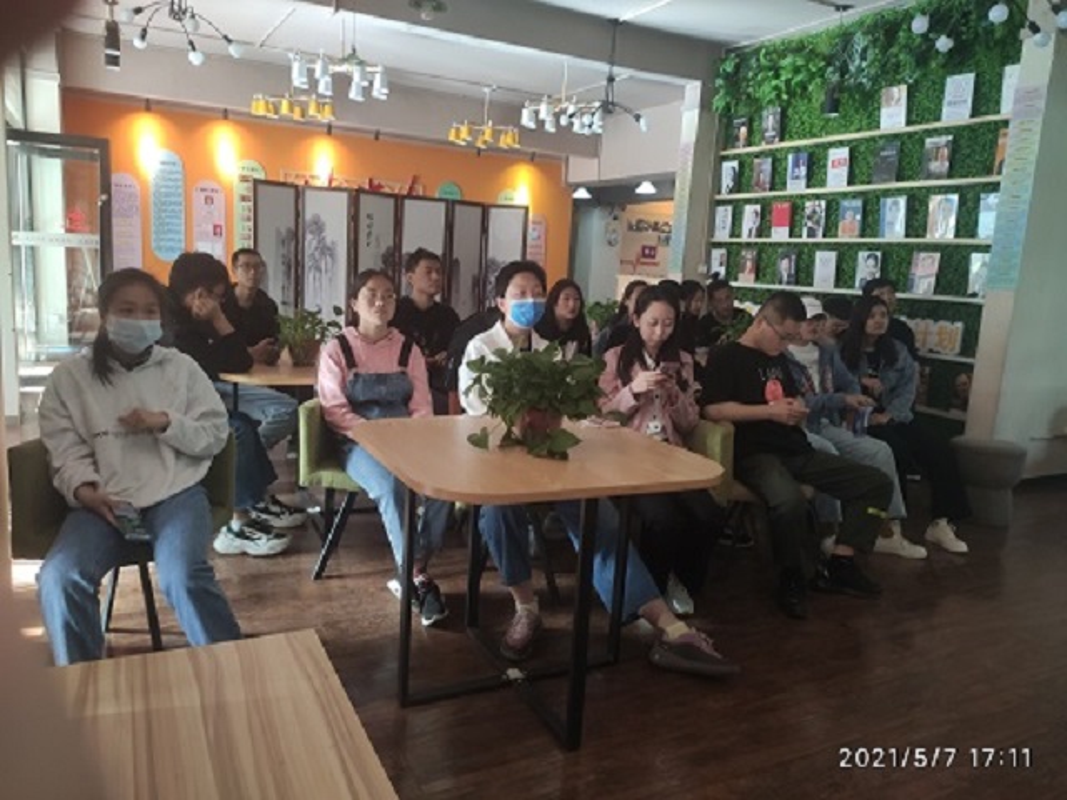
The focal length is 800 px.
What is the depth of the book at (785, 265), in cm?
647.4
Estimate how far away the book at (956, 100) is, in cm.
498.2
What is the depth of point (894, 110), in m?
5.590
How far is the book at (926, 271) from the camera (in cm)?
521.6
